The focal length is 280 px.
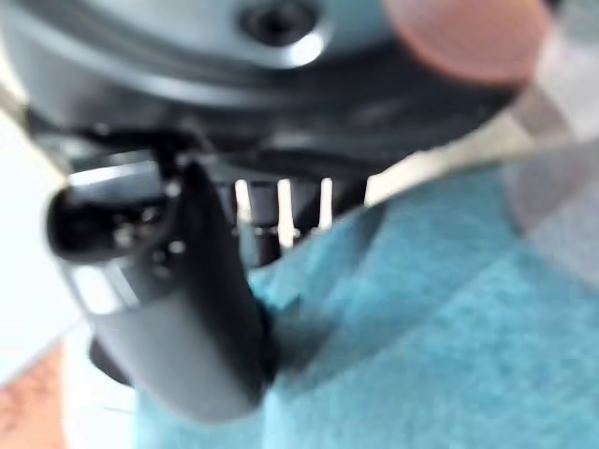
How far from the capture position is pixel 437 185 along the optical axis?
97 millimetres

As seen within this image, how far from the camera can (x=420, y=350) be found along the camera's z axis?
73mm

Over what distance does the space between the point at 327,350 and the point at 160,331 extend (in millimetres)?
48

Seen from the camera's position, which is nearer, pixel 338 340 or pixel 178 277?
pixel 178 277

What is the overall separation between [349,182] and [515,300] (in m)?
0.073

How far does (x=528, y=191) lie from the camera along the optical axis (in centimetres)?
8.4

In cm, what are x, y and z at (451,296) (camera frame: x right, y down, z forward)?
(4.2, 1.7, 7.7)

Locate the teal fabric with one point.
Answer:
(421, 336)

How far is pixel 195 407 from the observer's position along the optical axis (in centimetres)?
8.2

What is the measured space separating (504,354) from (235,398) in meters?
0.073

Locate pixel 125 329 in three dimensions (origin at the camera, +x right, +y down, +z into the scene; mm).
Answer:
(-39, 22, 65)

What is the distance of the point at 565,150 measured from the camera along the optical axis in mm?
87

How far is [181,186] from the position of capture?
64 mm

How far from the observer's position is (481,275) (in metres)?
0.076

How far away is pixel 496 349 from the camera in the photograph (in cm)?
6.5

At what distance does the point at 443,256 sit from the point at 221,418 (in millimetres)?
84

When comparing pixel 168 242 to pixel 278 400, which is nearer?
pixel 168 242
